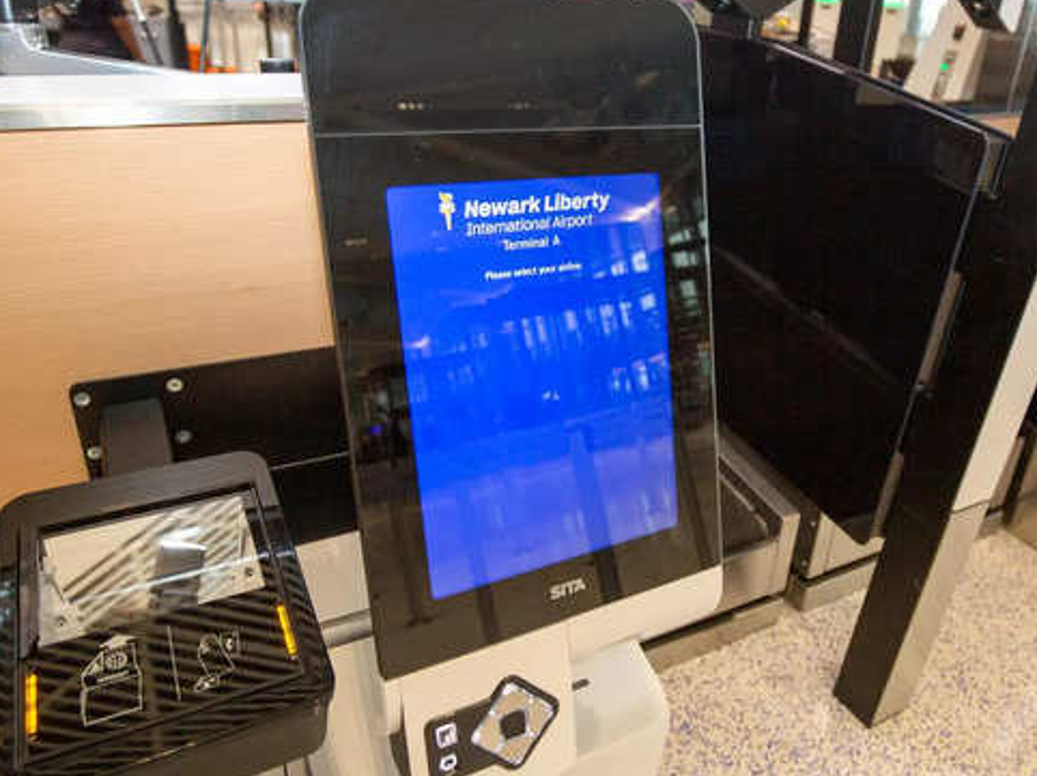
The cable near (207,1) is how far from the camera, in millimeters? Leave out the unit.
1025
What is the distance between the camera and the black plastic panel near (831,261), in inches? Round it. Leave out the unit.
43
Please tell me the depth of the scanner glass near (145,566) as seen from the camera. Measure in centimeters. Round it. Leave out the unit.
55
